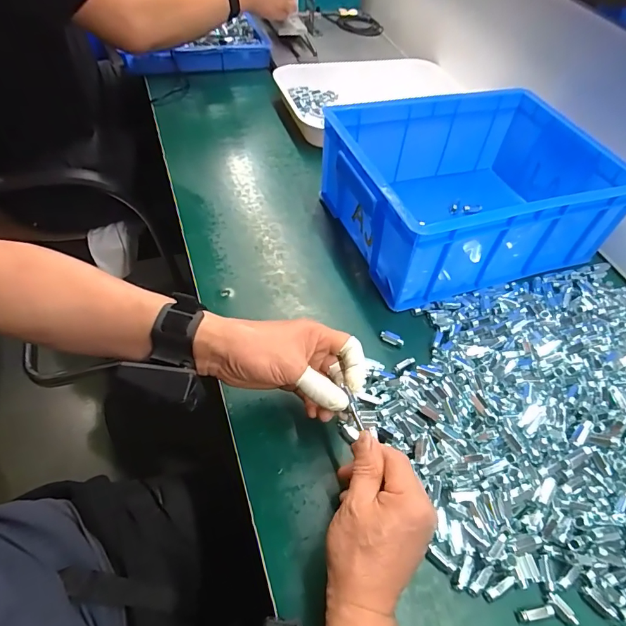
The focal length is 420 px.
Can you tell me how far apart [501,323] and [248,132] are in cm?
55.0

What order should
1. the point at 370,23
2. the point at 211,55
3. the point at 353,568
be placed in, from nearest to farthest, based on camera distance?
the point at 353,568 < the point at 211,55 < the point at 370,23

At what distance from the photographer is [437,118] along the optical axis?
2.062 ft

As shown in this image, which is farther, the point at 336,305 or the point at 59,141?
the point at 59,141

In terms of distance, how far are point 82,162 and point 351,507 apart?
3.067ft

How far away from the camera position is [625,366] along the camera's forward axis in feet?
1.37

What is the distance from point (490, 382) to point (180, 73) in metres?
0.83

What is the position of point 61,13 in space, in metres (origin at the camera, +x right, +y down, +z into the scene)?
(-0.380, -0.448, 0.708)

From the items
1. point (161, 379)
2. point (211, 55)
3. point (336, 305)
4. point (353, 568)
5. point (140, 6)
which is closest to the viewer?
point (353, 568)

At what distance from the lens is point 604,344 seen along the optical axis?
445 mm

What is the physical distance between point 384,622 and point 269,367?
0.20 metres

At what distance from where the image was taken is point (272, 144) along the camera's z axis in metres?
0.75

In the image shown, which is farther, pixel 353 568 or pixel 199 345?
pixel 199 345

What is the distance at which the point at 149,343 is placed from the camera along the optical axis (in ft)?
1.21

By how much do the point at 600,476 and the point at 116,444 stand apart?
123.9 centimetres

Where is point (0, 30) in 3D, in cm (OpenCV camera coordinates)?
(-47.8, -42.8, 71.9)

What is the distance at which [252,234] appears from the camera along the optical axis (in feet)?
1.96

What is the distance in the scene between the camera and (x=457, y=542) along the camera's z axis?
0.34m

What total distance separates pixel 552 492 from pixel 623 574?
83 millimetres

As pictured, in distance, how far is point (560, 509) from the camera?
0.35m

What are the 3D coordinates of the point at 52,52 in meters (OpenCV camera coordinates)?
(-0.428, -0.423, 0.766)

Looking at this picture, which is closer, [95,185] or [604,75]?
[604,75]

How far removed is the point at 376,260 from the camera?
535mm
